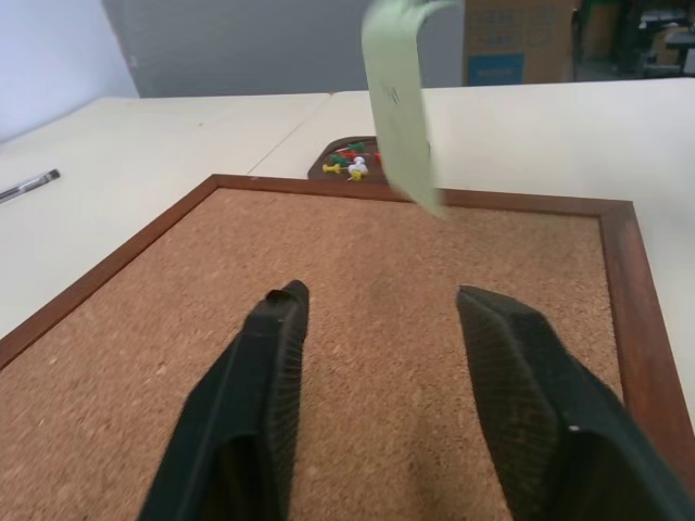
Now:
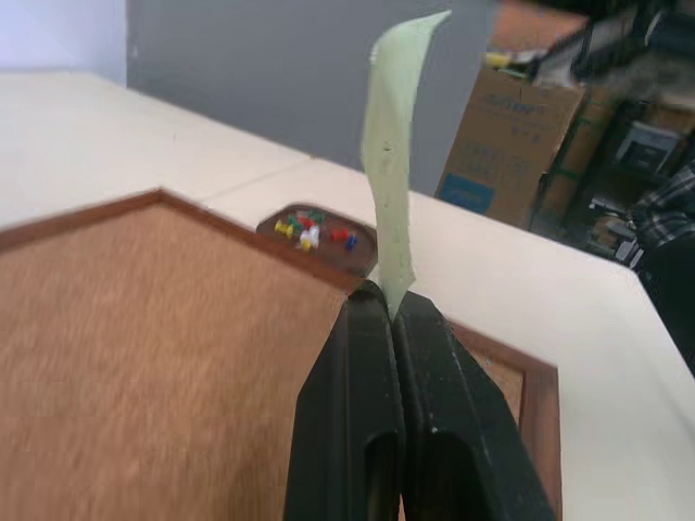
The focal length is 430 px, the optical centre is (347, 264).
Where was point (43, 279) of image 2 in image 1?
[162, 277]
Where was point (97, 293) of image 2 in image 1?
[205, 273]
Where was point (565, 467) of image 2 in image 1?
[657, 284]
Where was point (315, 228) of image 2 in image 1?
[359, 157]
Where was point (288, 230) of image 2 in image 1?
[335, 167]
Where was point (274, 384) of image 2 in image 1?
[373, 295]
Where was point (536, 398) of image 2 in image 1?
[615, 234]
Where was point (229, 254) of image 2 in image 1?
[294, 206]
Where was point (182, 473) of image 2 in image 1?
[329, 377]
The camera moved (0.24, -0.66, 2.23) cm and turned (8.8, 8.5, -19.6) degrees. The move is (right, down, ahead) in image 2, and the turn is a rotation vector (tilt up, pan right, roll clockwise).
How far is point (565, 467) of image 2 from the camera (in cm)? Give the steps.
Same point in image 1: (657, 284)
Lens distortion: small
With the camera's turn undone = (657, 284) rotated by (-8.8, -8.5, 19.6) degrees = (545, 434)
Shift in y = 434 - 467 = -33 px
Pixels from centre = 434 - 264 = 170 px
Depth = (focal length * move down - pixels from centre * move ahead) / shift = (430 * (-0.66) - 170 * 2.23) / (-33) = (-283.8 - 379.1) / (-33) = -662.9 / (-33) = 20.1 cm
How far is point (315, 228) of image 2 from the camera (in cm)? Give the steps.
Same point in image 1: (359, 157)
Lens distortion: small
With the camera's turn undone = (359, 157) rotated by (-8.8, -8.5, 19.6) degrees = (320, 223)
Shift in x = 320 - 315 = 5 px, too small to triangulate
Depth: about 32.3 cm
